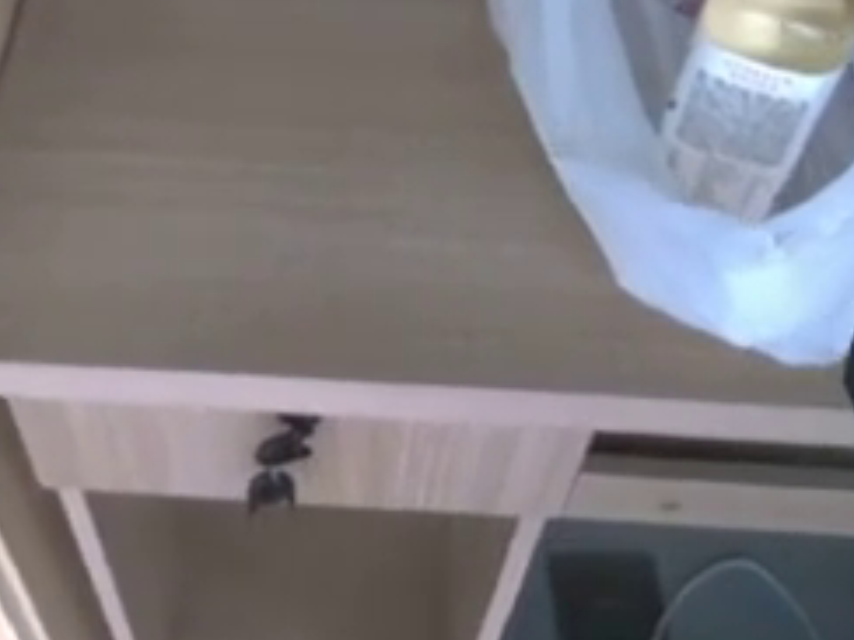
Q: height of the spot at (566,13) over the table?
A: 9.6 centimeters
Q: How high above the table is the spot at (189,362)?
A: 0.0 centimeters
